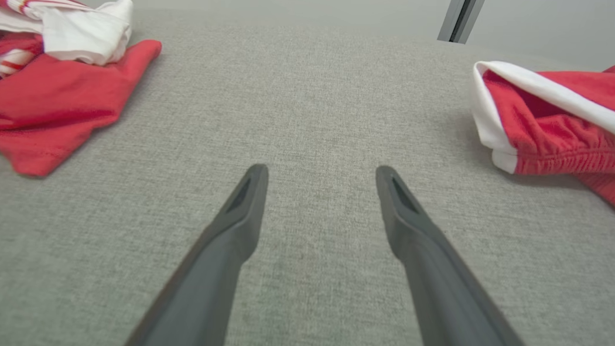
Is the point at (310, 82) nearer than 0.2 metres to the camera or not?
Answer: No.
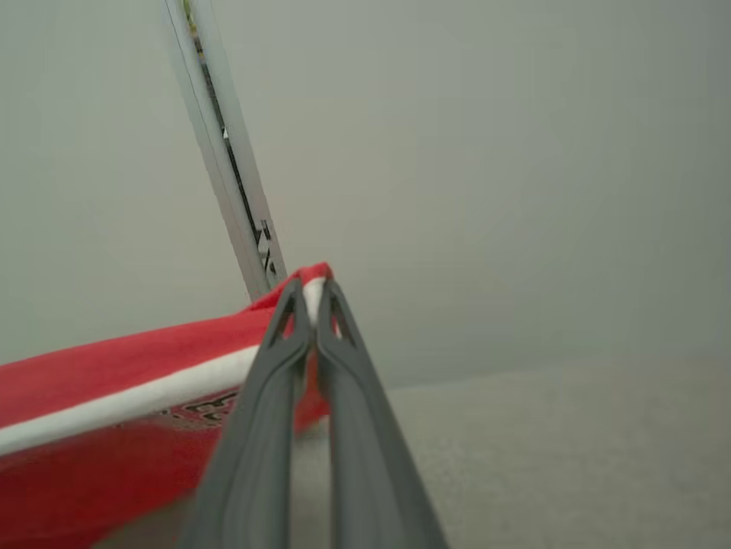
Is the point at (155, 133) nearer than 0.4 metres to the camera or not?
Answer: No.
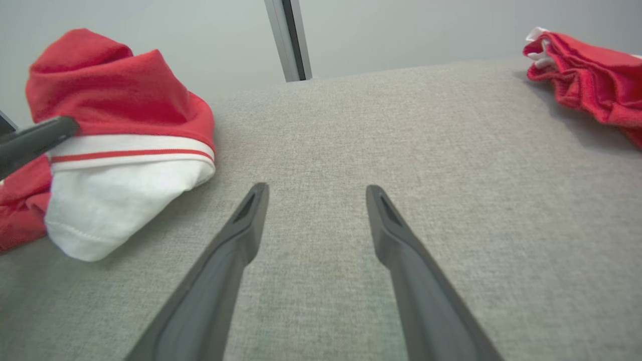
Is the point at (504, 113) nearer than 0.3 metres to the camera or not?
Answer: Yes.
